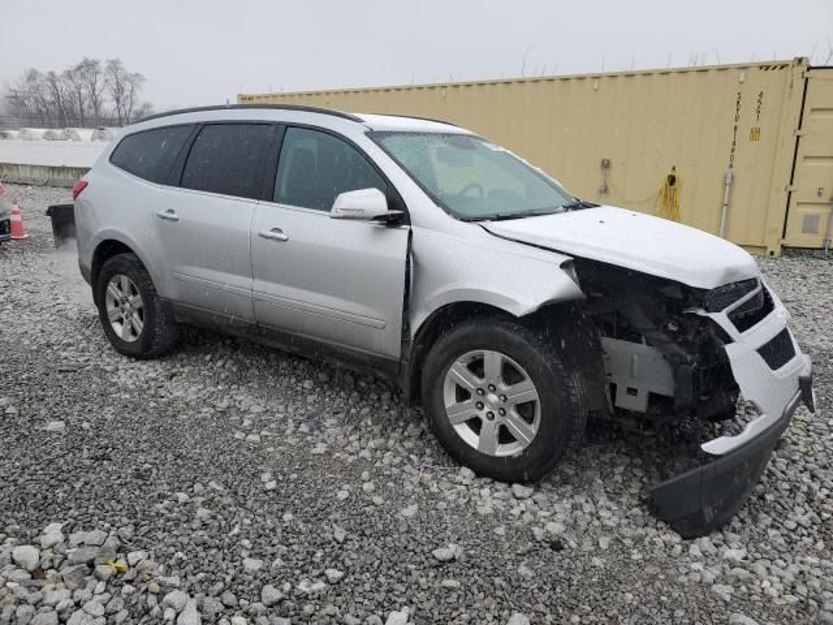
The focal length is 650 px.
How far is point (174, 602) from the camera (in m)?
2.355
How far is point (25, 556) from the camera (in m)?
2.539
